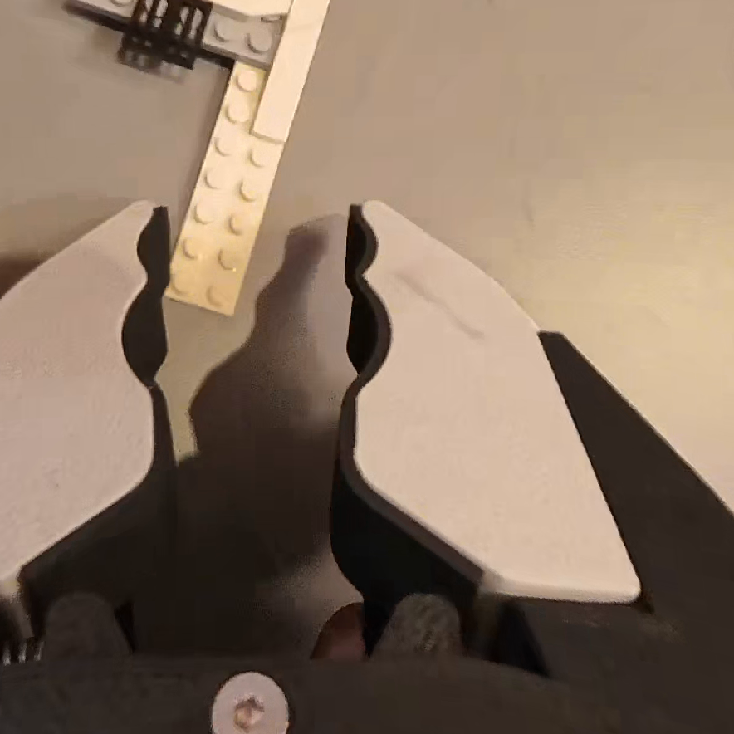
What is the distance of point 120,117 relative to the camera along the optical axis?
13.7 cm

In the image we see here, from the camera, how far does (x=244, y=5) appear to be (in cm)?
13.4

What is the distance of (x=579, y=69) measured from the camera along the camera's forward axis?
6.82 inches

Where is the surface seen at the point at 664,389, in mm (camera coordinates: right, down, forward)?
(69, 3, 176)

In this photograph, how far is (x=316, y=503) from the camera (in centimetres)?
14.9

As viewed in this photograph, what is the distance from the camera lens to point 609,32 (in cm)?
17.6

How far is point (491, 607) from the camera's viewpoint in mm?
70

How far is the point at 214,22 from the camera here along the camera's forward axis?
13.7cm

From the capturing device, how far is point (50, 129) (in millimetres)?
132

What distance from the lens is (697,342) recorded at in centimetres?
17.9
